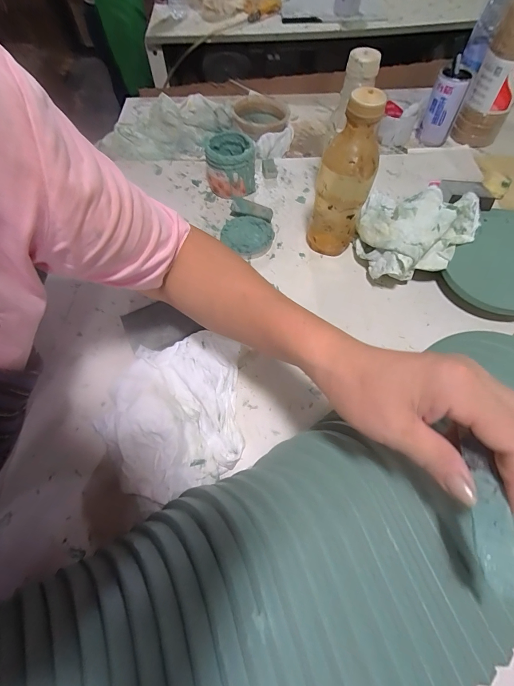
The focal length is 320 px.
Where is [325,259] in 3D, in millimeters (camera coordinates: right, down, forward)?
(110, -133, 518)

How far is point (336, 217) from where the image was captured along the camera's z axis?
1.466ft

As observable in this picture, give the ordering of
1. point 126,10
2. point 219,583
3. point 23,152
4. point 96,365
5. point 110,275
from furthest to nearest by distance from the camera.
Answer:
point 126,10 > point 96,365 > point 110,275 > point 219,583 > point 23,152

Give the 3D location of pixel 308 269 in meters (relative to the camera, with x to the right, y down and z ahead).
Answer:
(0.080, -0.114, 0.504)

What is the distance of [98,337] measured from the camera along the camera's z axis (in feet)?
1.471

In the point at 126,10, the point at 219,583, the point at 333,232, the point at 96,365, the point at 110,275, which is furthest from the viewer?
the point at 126,10

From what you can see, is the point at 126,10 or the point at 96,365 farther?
the point at 126,10

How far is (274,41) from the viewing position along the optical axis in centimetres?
109.0

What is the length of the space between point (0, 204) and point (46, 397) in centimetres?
27.7

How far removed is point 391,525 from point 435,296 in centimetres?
35.6

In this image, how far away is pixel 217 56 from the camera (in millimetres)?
1134

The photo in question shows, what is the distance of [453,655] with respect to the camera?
0.187 m

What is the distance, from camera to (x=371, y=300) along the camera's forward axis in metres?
0.473

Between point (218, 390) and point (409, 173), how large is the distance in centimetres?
56.9

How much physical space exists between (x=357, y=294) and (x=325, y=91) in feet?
2.177

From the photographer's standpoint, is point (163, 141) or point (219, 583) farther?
point (163, 141)

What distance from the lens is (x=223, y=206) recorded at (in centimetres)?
58.4

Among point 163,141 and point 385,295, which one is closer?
point 385,295

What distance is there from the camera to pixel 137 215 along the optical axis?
0.254 m

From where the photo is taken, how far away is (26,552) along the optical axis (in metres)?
0.320

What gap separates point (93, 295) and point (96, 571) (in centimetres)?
36.8

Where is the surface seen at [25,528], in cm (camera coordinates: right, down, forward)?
(-23.7, 19.1, 33.2)

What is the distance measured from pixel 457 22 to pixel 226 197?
3.496ft
